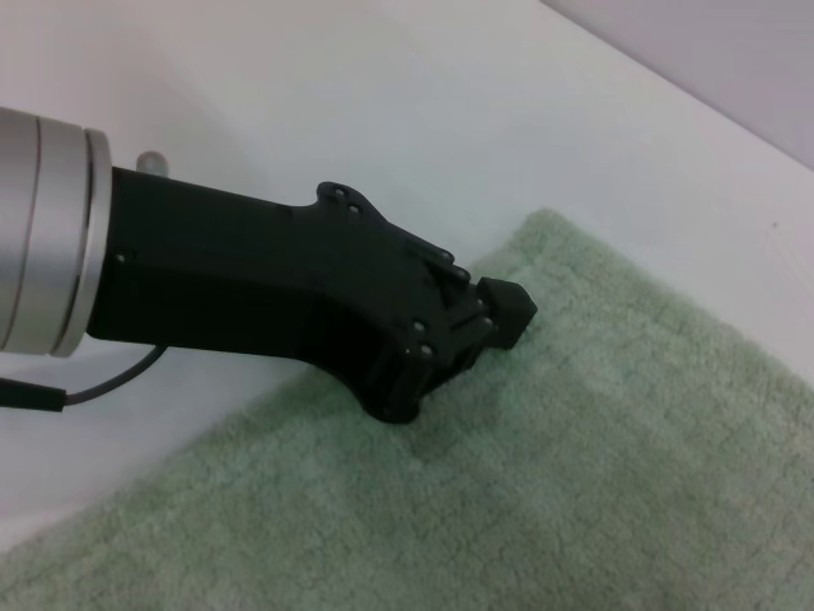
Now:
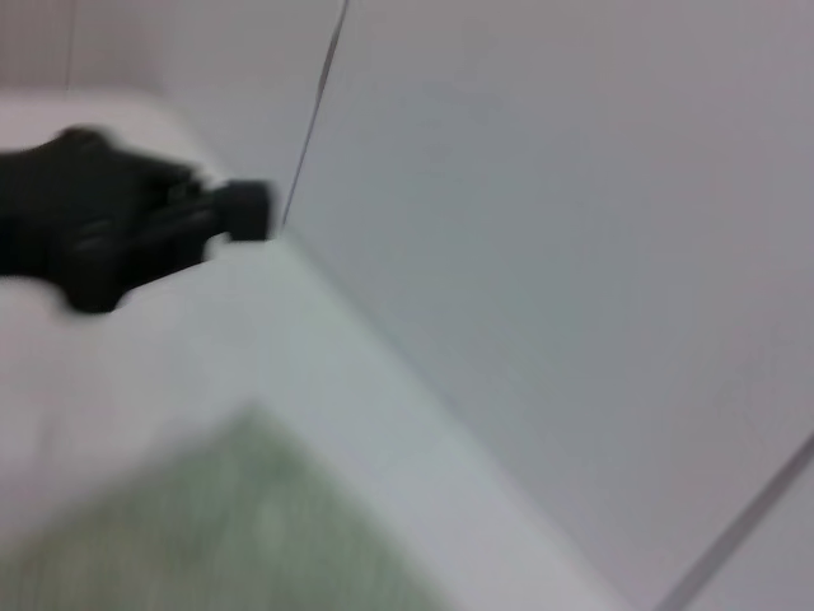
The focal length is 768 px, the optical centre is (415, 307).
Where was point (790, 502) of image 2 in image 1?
out of view
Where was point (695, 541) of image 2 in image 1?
out of view
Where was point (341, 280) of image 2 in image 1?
[603, 33]
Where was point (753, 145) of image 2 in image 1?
out of view
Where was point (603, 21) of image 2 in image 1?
out of view
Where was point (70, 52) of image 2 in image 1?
out of view
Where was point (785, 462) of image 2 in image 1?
out of view
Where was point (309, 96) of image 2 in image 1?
out of view
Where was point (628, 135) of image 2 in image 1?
out of view
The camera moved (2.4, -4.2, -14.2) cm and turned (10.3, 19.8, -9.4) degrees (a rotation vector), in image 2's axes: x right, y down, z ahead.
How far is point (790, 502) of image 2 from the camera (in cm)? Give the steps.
In image 1: out of view, so can't triangulate
Estimated depth ~ 38.6 cm
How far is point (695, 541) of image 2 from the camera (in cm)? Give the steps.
In image 1: out of view, so can't triangulate
Estimated depth ~ 42.5 cm
